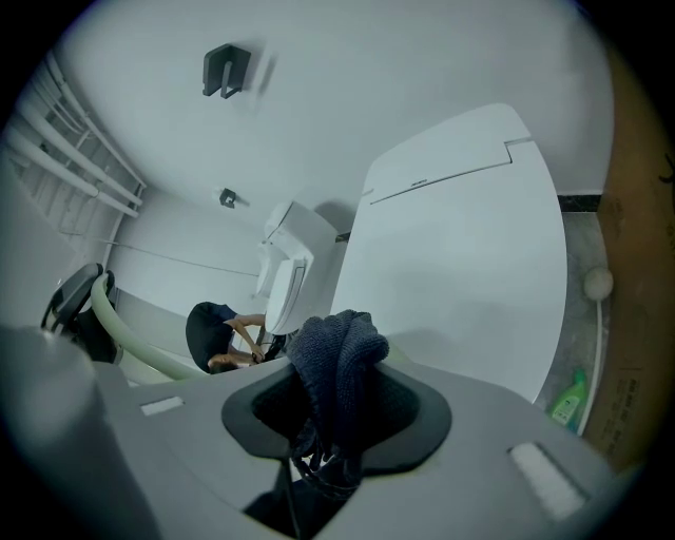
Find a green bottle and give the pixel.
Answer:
(570,400)

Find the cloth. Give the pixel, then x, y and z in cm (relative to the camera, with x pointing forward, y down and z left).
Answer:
[338,374], at (7.8, 5.4, 0.0)

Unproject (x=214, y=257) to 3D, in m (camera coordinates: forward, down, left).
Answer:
(1.993, -0.243, 1.803)

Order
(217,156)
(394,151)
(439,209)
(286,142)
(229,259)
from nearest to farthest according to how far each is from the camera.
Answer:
(439,209) < (394,151) < (286,142) < (217,156) < (229,259)

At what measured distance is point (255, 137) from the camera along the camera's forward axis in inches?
21.32

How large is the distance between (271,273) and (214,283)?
1.18 metres

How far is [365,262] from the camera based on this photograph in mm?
324

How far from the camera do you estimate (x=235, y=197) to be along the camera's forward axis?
1.24 meters

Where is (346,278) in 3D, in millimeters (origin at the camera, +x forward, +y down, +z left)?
(358, 11, -20)

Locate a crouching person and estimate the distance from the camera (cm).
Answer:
(216, 336), 112.6 cm

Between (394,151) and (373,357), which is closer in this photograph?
(373,357)

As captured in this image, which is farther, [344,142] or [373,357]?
[344,142]

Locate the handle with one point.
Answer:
(121, 336)

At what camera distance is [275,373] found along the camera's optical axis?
0.232ft

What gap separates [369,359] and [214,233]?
2698 mm

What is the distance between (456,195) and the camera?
0.19 meters

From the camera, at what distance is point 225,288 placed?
2104mm

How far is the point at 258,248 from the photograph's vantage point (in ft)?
5.72

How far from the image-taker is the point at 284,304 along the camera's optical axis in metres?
0.76

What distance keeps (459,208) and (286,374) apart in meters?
0.28

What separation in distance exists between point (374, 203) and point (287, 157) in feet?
1.91
